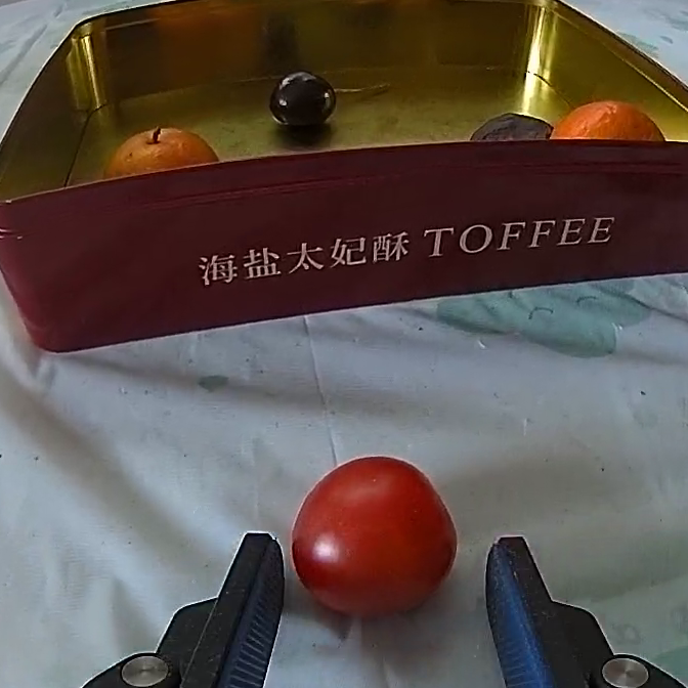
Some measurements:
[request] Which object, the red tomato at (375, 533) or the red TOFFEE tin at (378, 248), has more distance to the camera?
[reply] red TOFFEE tin
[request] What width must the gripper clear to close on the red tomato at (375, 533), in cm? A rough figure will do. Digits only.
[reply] 3
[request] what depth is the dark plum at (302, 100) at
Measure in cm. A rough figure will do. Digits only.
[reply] 24
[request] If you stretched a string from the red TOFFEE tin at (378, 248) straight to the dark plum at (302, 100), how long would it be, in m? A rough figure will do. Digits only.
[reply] 0.11
